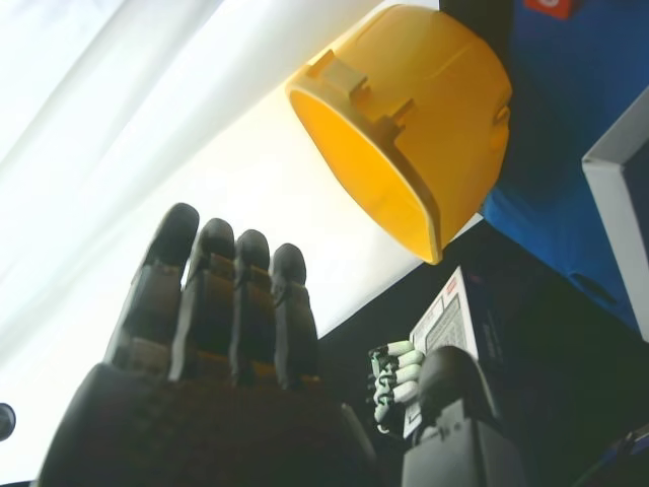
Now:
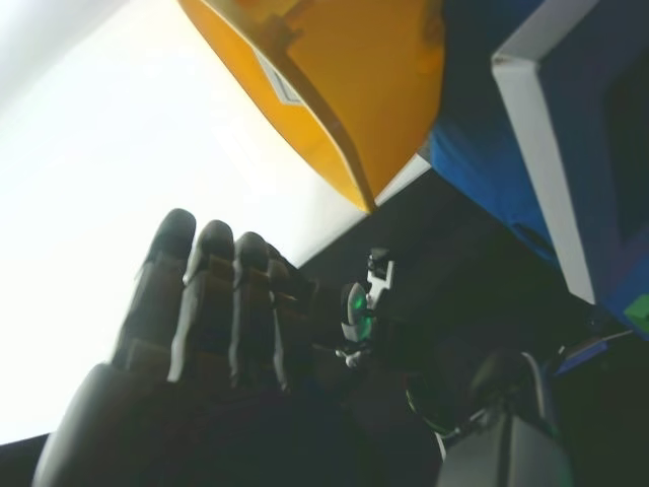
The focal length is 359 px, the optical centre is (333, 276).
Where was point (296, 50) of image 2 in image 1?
[400, 140]
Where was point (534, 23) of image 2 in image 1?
[615, 135]
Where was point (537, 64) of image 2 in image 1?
[622, 166]
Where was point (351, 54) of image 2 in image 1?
[440, 140]
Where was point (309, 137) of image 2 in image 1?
[376, 198]
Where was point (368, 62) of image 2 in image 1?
[453, 145]
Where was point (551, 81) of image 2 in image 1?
[633, 177]
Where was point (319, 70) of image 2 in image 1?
[417, 155]
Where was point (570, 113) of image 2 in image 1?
[648, 197]
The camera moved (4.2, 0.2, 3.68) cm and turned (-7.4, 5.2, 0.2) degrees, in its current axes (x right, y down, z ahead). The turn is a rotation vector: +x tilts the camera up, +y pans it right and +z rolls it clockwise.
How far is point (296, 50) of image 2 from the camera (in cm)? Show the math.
Match in image 1: (400, 140)
Lens distortion: too large to triangulate
Depth by eye ≈ 17.8 cm
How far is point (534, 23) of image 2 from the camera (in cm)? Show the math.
Match in image 1: (615, 135)
Lens distortion: too large to triangulate
Depth by eye ≈ 10.7 cm
